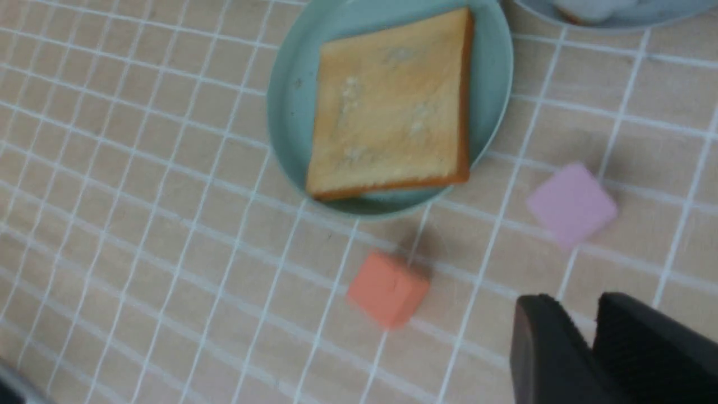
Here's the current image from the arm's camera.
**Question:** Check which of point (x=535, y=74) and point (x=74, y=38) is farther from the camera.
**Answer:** point (x=74, y=38)

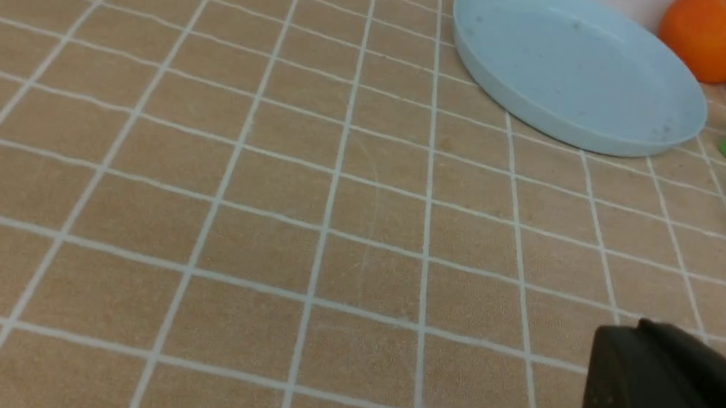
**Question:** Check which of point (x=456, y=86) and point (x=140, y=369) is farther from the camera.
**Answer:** point (x=456, y=86)

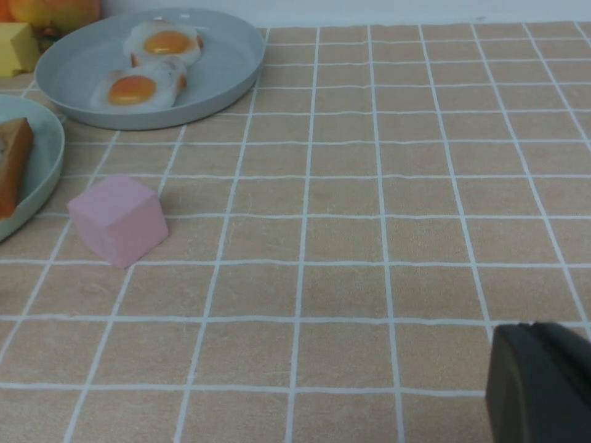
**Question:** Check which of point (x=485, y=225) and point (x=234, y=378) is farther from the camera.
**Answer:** point (x=485, y=225)

